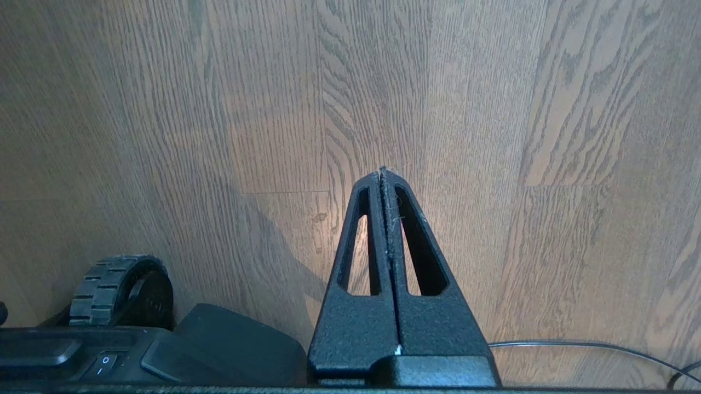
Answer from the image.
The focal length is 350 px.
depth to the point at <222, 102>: 43.1cm.
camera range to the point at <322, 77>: 41.5cm.
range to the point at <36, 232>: 51.5cm.
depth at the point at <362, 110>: 42.9cm.
